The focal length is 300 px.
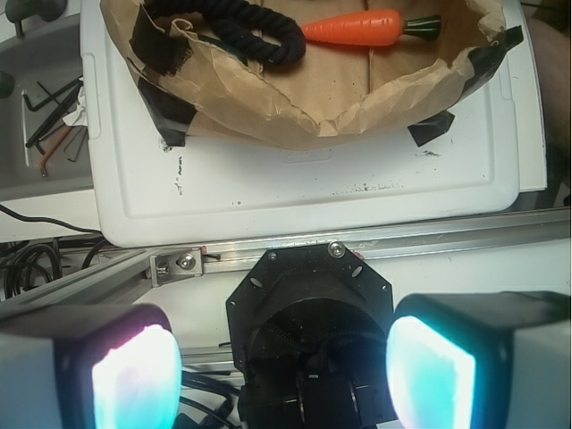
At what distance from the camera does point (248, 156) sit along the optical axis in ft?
0.813

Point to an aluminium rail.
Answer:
[374, 240]

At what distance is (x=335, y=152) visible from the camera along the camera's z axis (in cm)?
24.5
